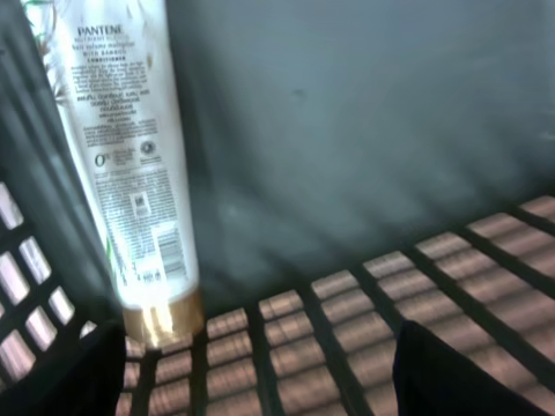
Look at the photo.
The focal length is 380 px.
[INFO] the tube at (x=102, y=39) above/below tool axis (wrist cam) (centimetres): up 6.6
[INFO] gripper lateral delta to the tube at (x=102, y=39) (centimetres): left 7.7
[INFO] the tube at (x=102, y=39) depth value (centimetres): 19.1
